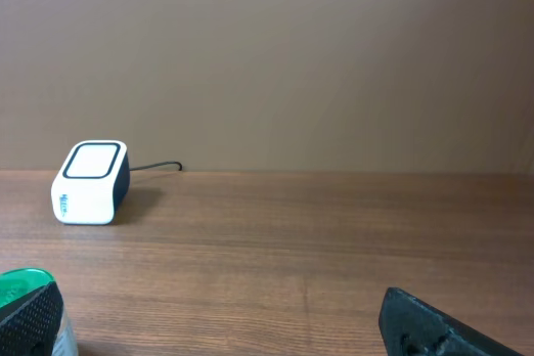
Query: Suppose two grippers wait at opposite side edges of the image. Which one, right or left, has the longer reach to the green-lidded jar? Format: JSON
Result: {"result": "right"}
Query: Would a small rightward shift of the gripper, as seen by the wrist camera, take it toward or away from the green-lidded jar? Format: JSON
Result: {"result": "away from"}
